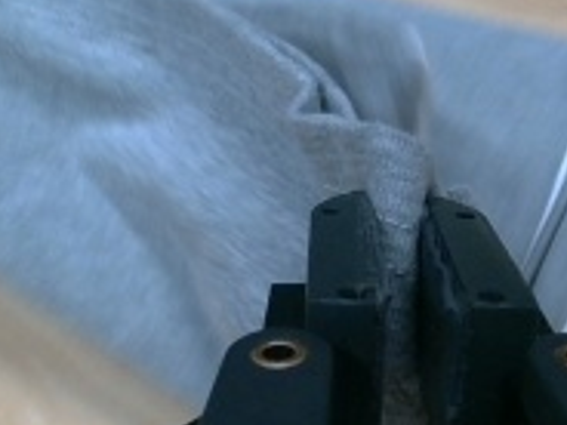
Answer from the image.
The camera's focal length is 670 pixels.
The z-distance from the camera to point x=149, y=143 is 0.156 meters.
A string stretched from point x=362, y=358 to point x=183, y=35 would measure 0.106 meters.
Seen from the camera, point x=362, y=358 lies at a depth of 0.076 meters.
